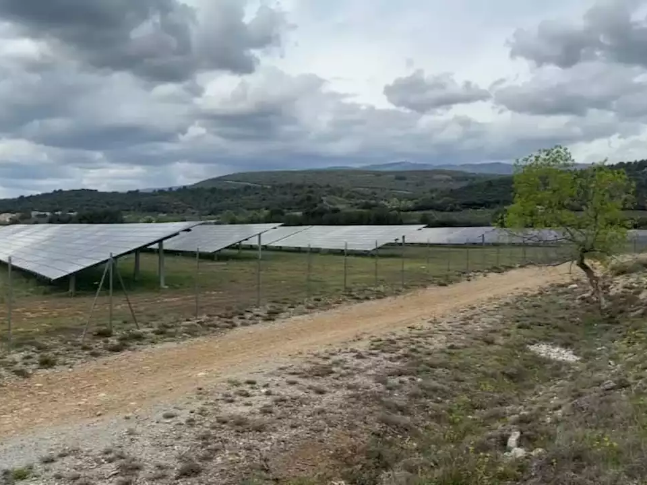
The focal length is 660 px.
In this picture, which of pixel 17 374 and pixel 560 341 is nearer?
pixel 17 374

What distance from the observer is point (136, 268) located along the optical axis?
29.5 meters

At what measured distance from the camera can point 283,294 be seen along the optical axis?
2475 cm

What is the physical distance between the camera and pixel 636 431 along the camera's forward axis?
7410 millimetres

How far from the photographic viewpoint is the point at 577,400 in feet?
32.4

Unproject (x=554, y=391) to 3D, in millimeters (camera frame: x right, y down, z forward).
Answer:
(3857, 2501, 11330)

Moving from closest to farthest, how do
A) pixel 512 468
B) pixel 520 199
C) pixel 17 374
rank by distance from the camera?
pixel 512 468 → pixel 17 374 → pixel 520 199

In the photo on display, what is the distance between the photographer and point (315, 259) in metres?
46.9

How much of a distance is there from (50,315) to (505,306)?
14.1 metres

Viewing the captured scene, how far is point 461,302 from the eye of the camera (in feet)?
73.5

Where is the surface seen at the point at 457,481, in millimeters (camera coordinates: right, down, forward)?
(1369, 2460, 6891)

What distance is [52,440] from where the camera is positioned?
26.6 feet

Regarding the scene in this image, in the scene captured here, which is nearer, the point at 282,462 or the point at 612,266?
the point at 282,462

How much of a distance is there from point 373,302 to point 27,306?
1156cm

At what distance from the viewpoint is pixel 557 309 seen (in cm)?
2120

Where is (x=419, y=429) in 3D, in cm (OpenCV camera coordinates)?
(135, 264, 946)

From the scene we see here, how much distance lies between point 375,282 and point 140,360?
1633 cm

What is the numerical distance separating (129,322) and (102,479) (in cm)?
1056

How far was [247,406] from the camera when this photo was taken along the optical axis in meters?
9.77

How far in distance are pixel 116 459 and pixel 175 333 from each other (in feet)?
27.1

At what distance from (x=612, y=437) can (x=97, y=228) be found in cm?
3394

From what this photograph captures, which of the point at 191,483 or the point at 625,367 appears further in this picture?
the point at 625,367

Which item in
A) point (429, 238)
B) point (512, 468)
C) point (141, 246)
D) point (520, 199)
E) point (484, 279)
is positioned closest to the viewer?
point (512, 468)
